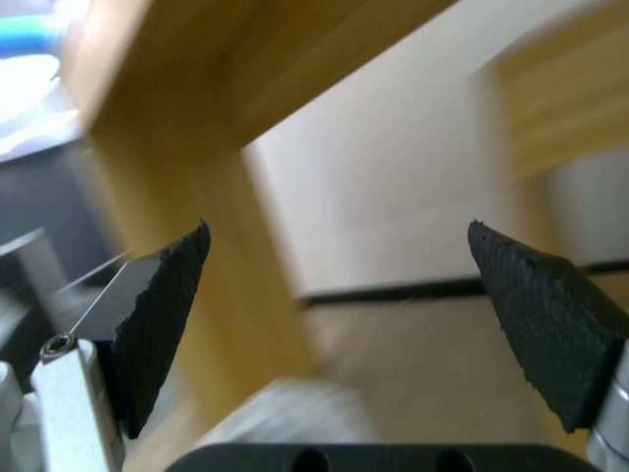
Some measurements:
> Give the depth of point (593, 107) relative to the camera. Report lengths in millimetres. No need to be exact.
Depth: 201 mm.
> Is point (597, 129) less than 420 mm out from the lens?
yes
> Say the depth of point (606, 98). Report lengths in millimetres. No need to be exact.
Roughly 197 mm from the viewpoint.
> Range to point (529, 130)? Report lengths in millimetres. No need to be exact.
Estimated at 225 mm.
> Which is farther away in this picture, point (599, 107) or point (528, 343)?
I think point (599, 107).
> Is point (572, 145) more distant from the camera than 100 mm?
yes
